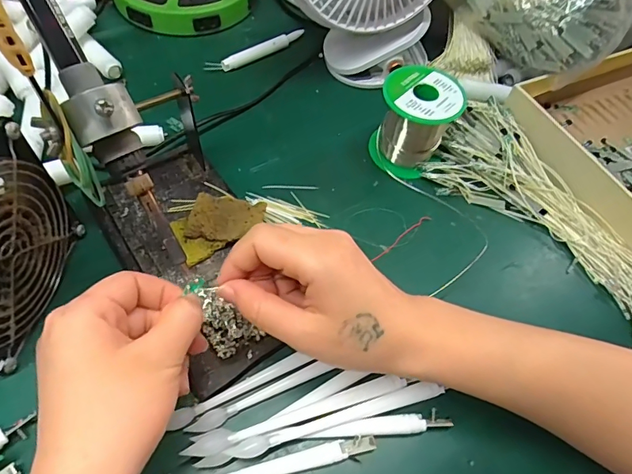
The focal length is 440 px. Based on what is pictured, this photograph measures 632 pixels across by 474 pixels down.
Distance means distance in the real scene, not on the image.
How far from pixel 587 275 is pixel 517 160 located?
11.7 cm

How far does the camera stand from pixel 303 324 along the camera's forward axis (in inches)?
9.31

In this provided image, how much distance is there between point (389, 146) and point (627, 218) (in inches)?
8.05

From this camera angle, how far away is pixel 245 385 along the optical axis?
0.29m

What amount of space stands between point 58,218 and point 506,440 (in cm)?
33.9

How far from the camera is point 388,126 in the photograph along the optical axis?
39.6 cm

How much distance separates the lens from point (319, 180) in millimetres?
398

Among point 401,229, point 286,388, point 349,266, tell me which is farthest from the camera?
point 401,229

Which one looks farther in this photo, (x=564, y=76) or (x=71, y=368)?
(x=564, y=76)

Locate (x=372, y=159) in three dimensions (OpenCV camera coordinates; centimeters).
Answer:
(5.3, -7.4, 41.7)

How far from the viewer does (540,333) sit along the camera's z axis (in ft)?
0.90

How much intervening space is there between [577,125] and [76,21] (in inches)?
20.61

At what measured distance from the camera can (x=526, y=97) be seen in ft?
1.37

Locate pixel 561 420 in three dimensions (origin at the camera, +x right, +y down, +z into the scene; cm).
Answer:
(14.7, 11.0, 26.5)

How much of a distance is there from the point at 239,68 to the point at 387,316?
1.136 ft

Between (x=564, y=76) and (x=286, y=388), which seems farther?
(x=564, y=76)

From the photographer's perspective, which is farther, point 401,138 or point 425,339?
point 401,138

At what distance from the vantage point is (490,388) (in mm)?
255

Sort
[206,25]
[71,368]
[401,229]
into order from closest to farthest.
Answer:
[71,368] → [401,229] → [206,25]

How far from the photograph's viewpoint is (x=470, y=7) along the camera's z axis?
18.57 inches

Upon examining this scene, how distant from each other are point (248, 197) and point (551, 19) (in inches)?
13.11

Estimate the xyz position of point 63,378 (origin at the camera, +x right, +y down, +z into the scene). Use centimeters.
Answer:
(-11.4, 6.4, 20.0)

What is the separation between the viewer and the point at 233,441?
26.0 cm
